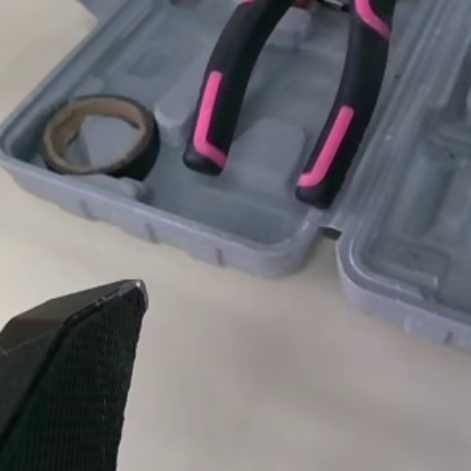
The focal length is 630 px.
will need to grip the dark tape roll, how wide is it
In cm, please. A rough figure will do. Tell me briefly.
It measures about 4 centimetres.

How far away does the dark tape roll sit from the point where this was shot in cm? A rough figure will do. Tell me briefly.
Close to 23 centimetres.

